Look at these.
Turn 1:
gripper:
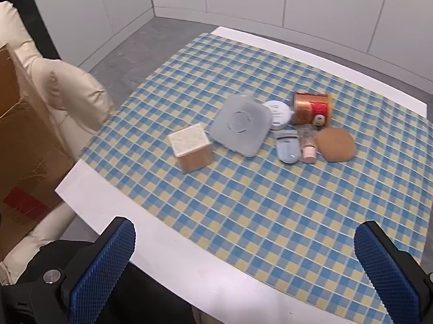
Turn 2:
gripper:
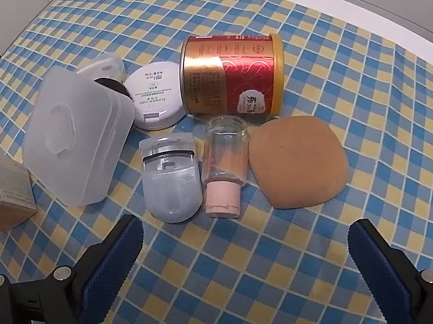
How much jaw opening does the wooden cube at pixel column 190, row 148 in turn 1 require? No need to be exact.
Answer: approx. 5 cm
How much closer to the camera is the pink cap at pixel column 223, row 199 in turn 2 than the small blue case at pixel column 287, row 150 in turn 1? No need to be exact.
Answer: 25 cm
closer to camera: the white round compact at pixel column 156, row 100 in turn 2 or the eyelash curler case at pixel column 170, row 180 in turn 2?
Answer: the eyelash curler case
